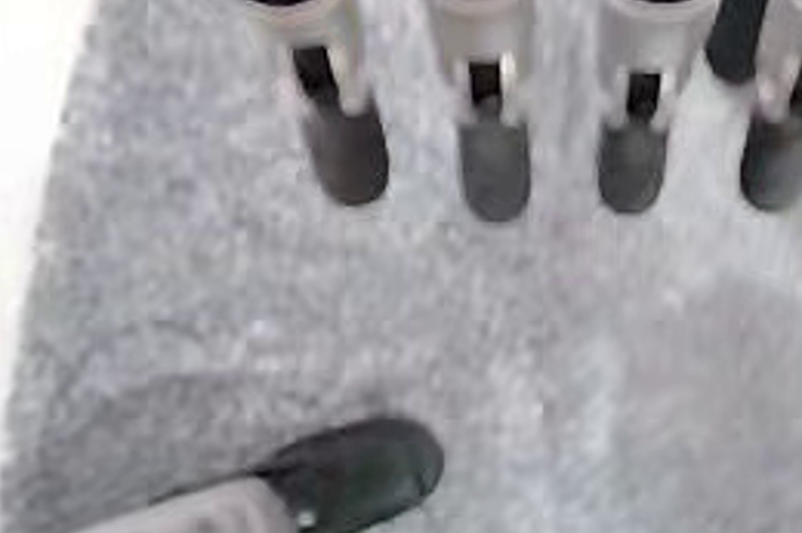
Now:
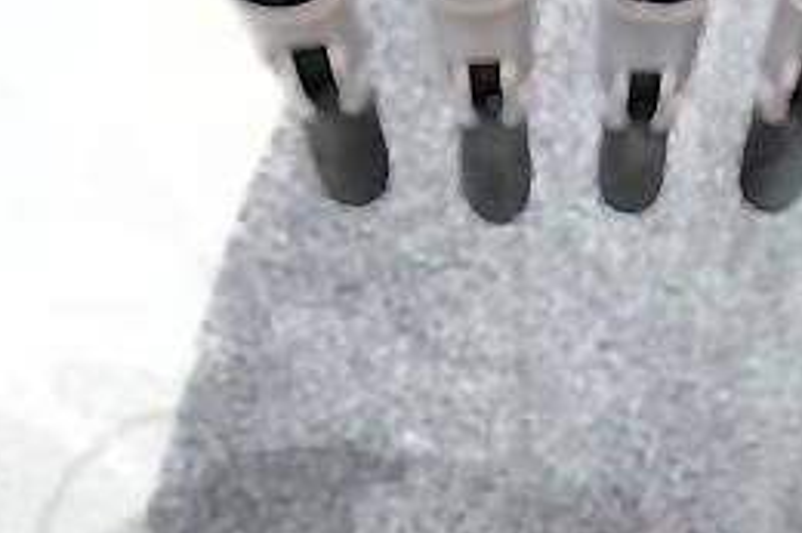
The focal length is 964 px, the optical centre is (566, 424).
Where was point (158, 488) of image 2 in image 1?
[12, 393]
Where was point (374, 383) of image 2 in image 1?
[217, 276]
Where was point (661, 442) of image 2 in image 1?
[504, 313]
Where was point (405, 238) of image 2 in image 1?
[231, 129]
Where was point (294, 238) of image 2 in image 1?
[118, 137]
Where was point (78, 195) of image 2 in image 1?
out of view
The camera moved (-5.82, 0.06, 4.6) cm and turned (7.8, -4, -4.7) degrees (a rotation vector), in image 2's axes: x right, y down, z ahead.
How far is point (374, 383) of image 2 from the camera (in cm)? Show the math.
Same point in image 1: (217, 276)
Lens distortion: small
With the camera's turn undone = (217, 276) rotated by (-7.8, 4, 4.7) degrees = (303, 386)
Disparity in x = 303 - 374 = -71 px
Pixels from centre = 303 - 566 = -263 px
Depth = (focal length · move right - pixels from centre · move ahead) / disparity = (964 · (-5.82) - (-263) · 4.6) / (-71) = (-5610.48 - (-1209.8)) / (-71) = -4400.68 / (-71) = 62.0 cm
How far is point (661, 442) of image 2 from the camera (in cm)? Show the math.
Same point in image 1: (504, 313)
Lens distortion: small
With the camera's turn undone = (504, 313) rotated by (-7.8, 4, 4.7) degrees = (575, 443)
Disparity in x = 575 - 661 = -86 px
Pixels from centre = 575 - 566 = 9 px
Depth = (focal length · move right - pixels from centre · move ahead) / disparity = (964 · (-5.82) - 9 · 4.6) / (-86) = (-5610.48 - 41.4) / (-86) = -5651.88 / (-86) = 65.7 cm
